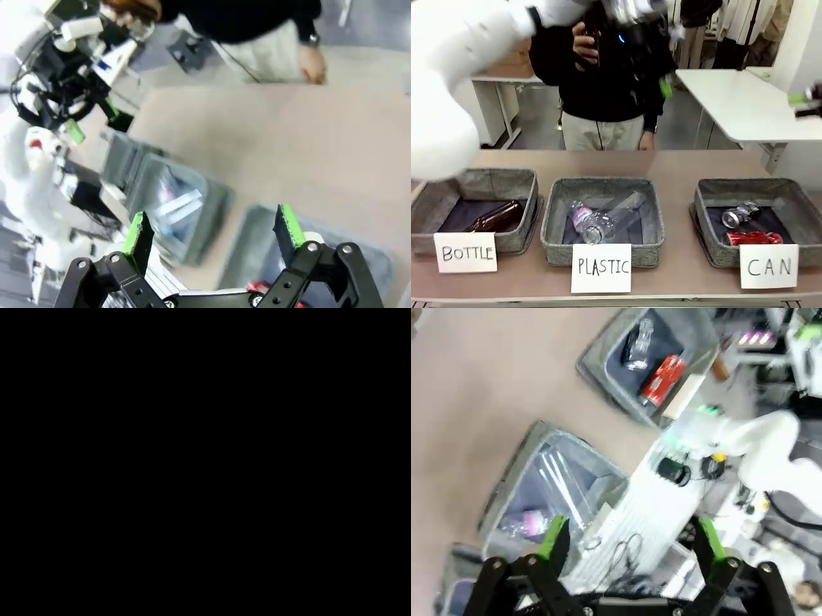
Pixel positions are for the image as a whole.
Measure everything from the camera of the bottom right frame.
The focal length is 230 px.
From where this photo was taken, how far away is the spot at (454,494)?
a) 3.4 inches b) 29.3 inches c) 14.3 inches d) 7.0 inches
c)
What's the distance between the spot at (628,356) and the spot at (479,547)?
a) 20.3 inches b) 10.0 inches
a)
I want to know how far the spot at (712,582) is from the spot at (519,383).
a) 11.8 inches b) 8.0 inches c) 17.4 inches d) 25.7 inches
c)
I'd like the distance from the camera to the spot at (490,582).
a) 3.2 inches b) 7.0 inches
a)
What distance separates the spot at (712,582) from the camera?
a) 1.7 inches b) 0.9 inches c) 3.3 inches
c)
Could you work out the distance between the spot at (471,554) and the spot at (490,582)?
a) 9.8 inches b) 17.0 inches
b)
